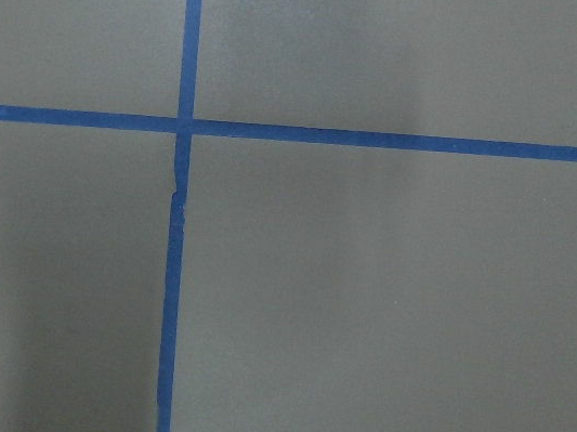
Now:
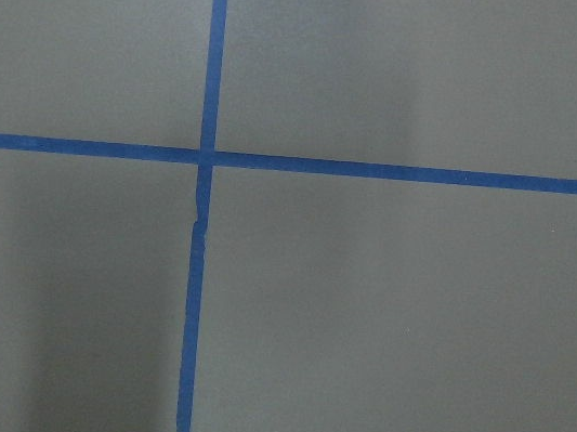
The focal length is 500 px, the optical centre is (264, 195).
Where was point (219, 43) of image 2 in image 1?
[196, 6]
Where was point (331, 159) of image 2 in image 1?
[316, 127]
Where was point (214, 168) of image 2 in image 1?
[193, 137]
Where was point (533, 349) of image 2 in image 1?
[530, 323]
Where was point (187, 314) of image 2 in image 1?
[167, 290]
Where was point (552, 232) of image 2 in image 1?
[550, 200]
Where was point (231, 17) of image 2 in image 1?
out of view
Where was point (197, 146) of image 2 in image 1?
[175, 114]
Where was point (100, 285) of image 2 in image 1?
[75, 260]
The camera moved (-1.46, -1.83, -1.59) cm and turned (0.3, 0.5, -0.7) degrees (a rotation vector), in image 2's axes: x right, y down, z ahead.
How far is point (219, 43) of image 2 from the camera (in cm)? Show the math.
In image 1: (196, 6)
Lens distortion: small
With the camera's turn undone = (196, 6) rotated by (-0.3, -0.5, 0.7) degrees = (194, 8)
Disparity in y = 8 - 43 = -35 px
Pixels from centre = 8 - 195 = -187 px
Depth = (focal length * move down - pixels from centre * move ahead) / disparity = (500 * (-1.83) - (-187) * (-1.59)) / (-35) = (-915 - 297.33) / (-35) = -1212.33 / (-35) = 34.6 cm
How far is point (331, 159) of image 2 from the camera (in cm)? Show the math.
In image 1: (316, 127)
Lens distortion: small
With the camera's turn undone = (316, 127) rotated by (-0.3, -0.5, 0.7) degrees = (312, 130)
Disparity in y = 130 - 159 = -29 px
Pixels from centre = 130 - 195 = -65 px
Depth = (focal length * move down - pixels from centre * move ahead) / disparity = (500 * (-1.83) - (-65) * (-1.59)) / (-29) = (-915 - 103.35) / (-29) = -1018.35 / (-29) = 35.1 cm
